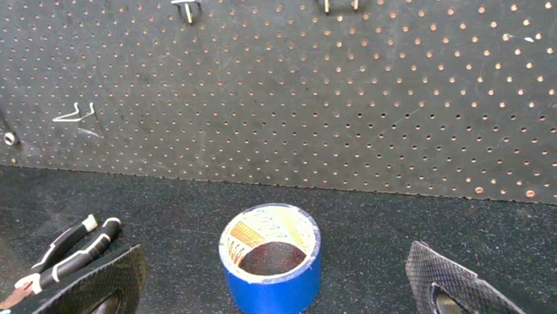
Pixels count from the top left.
<question>If the camera photo were rotated 360 degrees, which side of the pliers at (80, 260) would the tape at (271, 256) appear on: left or right?</question>
<answer>Right</answer>
<question>To increase the gap between the pliers at (80, 260) and the tape at (271, 256) by moving only the pliers at (80, 260), do I sweep it left or right in the image?</question>
<answer>Left</answer>
